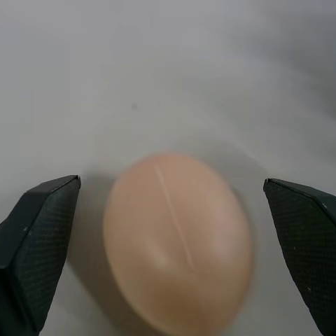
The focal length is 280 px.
Of the egg at (178,242) and the spot at (229,151), which lies nearer to the camera? egg at (178,242)
Find the distance between the spot at (98,303) and the camera. Give it in inches. A rough figure will do. Just the number. 3
In terms of distance to the camera, which is greater: the spot at (216,194) or the spot at (42,283)? spot at (216,194)
